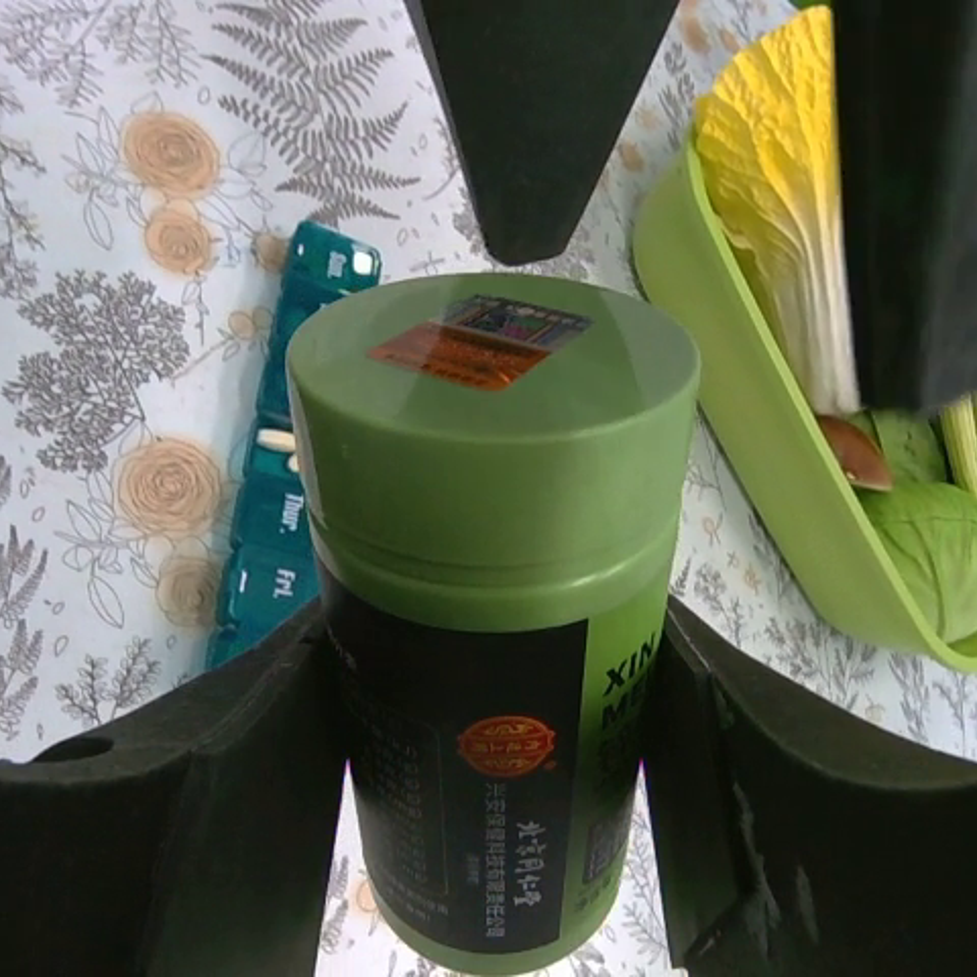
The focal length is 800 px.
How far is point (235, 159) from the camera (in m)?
0.354
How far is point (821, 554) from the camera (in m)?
0.444
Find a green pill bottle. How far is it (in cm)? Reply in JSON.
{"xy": [493, 422], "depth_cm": 7.8}
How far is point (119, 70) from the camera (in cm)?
33.5
